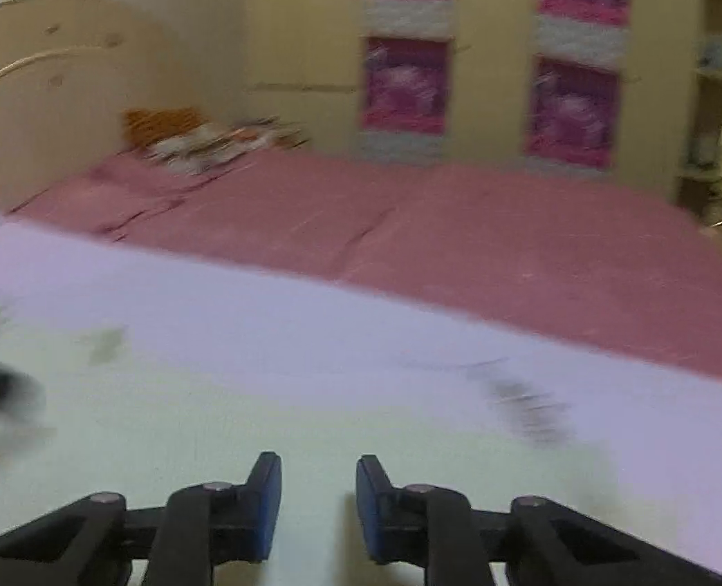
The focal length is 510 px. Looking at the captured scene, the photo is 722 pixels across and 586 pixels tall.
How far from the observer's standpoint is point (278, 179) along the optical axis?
155.1cm

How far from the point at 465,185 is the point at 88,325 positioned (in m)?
1.327

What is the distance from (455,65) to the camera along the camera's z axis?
205.4 cm

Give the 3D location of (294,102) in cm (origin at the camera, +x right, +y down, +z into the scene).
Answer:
(-29.9, -89.9, 229.8)

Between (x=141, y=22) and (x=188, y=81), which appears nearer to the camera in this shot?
(x=141, y=22)

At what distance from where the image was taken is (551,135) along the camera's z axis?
207.9cm

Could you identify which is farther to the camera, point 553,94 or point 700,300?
point 553,94

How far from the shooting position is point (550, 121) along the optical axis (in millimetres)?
2056

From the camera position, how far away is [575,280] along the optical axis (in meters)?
0.961

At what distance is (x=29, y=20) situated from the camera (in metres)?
1.063

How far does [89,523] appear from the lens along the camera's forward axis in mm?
73

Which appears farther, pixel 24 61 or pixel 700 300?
pixel 24 61

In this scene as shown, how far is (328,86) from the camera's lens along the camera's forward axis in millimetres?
2230

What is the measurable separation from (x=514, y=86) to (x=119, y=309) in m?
2.128

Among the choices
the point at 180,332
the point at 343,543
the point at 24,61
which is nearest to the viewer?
the point at 343,543

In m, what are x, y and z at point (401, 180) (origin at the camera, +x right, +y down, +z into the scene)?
(0.127, -0.350, 1.578)

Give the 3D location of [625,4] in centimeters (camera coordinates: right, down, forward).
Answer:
(111.4, -123.3, 171.5)

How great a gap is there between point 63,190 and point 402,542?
1490mm

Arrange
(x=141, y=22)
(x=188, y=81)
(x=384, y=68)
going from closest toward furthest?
1. (x=141, y=22)
2. (x=188, y=81)
3. (x=384, y=68)

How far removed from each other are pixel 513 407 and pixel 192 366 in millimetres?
149

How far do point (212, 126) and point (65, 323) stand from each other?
1671 millimetres

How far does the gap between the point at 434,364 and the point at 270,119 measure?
2.321m

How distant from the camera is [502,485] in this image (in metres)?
0.177
